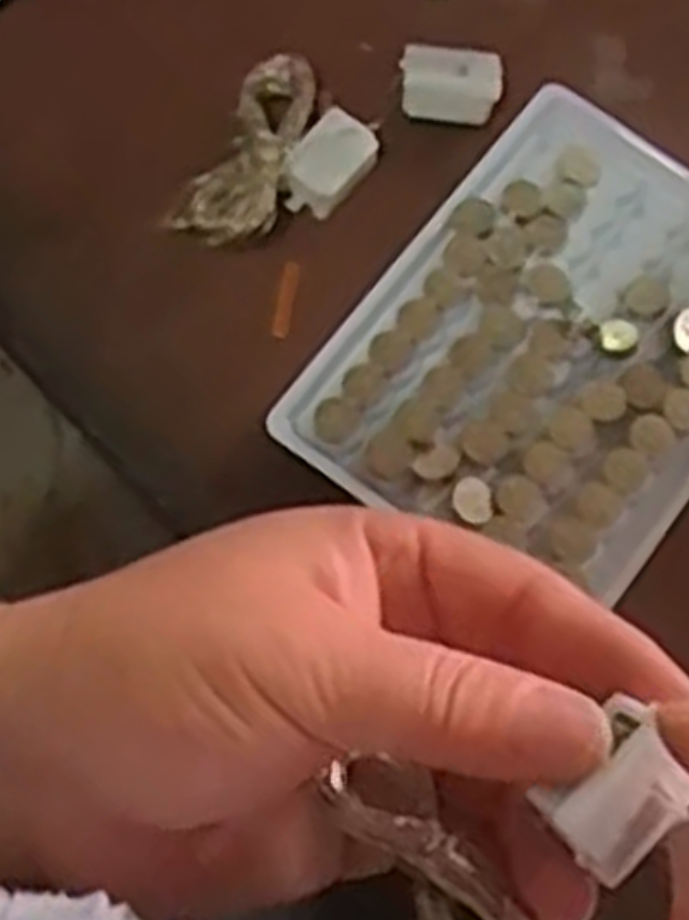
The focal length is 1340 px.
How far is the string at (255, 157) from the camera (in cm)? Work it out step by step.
Opposite edges: (307, 60), (204, 244)
Actual span ≈ 5.8 cm
Span in pixels = √((307 - 204)² + (244 - 60)²) = 211 px
Distance from the camera = focal length · actual span / span in pixels = 1340 · 5.8 / 211 = 36.8 cm
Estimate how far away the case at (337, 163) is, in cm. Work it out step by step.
Opposite edges: (363, 123), (287, 208)
Actual span ≈ 3.1 cm
Span in pixels = √((363 - 287)² + (208 - 123)²) = 114 px
Distance from the camera = focal length · actual span / span in pixels = 1340 · 3.1 / 114 = 36.4 cm
